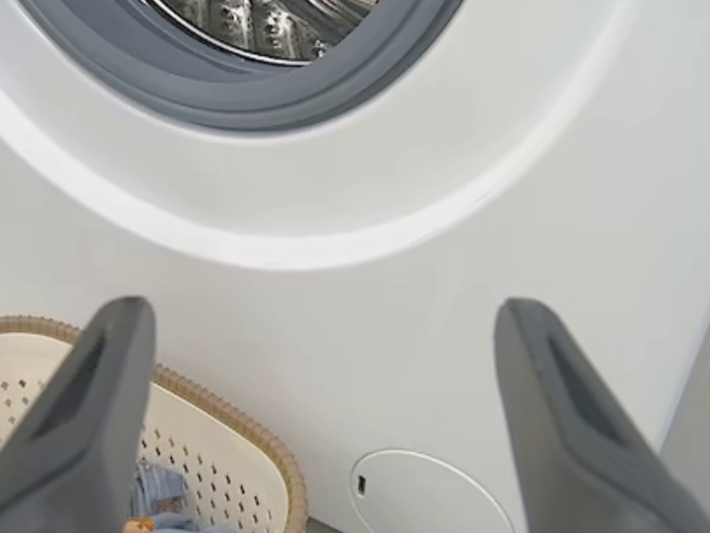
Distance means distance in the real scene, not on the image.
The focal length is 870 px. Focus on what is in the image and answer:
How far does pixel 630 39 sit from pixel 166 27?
0.290 m

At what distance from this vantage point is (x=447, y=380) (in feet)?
1.522

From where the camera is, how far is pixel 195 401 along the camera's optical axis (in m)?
0.521

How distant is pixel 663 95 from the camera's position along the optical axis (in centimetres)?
33.0

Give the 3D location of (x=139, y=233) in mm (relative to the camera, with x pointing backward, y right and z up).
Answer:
(-513, -129, 21)

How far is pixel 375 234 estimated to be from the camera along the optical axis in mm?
445

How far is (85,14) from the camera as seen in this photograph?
46.9cm

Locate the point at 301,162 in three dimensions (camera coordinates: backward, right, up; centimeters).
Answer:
(-45.3, -2.9, 5.5)

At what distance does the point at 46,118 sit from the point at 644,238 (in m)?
0.355

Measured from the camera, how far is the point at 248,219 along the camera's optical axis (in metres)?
0.488

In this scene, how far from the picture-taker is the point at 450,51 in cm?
38.0

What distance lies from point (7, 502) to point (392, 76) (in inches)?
13.98

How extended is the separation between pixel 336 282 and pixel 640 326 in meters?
0.152

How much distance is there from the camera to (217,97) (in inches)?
17.85

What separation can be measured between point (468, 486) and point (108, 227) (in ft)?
0.846

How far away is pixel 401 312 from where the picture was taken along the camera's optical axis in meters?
0.452

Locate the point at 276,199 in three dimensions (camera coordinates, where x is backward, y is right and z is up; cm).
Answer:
(-47.3, -4.3, 3.7)
